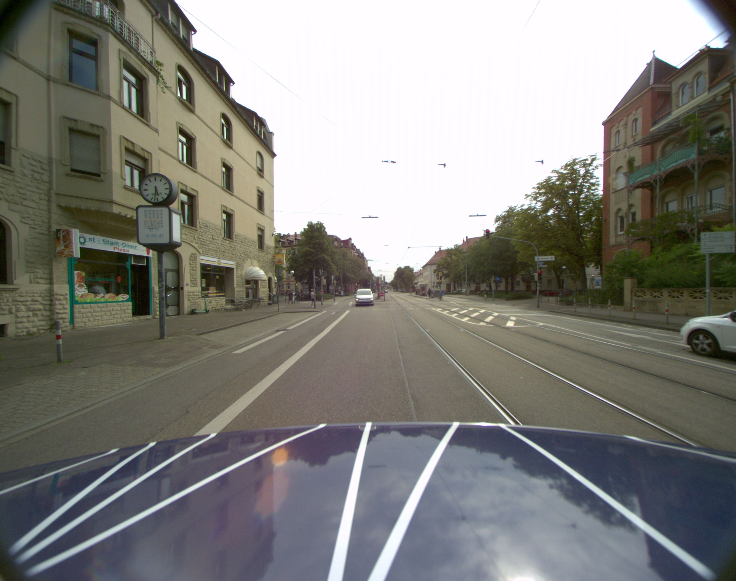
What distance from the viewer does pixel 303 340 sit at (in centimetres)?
927

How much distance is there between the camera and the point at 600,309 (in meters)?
17.5

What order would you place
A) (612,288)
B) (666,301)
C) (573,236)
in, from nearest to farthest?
(666,301), (612,288), (573,236)

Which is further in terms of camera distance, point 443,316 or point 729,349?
point 443,316

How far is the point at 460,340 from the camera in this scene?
8.03 metres

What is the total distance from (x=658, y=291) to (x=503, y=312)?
25.0 feet

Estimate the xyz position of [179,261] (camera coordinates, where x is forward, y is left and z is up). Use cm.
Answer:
(1426, 1047, 176)

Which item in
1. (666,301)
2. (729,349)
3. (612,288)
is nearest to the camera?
(729,349)

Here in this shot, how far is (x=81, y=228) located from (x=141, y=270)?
2.95m

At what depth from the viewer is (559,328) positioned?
10528mm

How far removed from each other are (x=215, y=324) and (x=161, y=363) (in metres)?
6.45

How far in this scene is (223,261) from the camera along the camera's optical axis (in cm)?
1789

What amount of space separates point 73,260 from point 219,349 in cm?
603

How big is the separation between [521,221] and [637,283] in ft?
51.4

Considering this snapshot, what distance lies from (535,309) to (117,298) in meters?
26.0

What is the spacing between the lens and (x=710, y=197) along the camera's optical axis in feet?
66.7

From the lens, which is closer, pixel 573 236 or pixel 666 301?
pixel 666 301

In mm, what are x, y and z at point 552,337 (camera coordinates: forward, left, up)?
(8285, -5870, -1423)

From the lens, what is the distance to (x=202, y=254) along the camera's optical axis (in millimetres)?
15833

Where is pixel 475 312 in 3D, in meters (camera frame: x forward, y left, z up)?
(16.83, -6.89, -1.26)

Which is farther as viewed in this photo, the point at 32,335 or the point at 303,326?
the point at 303,326

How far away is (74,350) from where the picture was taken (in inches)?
277

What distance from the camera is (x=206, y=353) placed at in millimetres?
7482
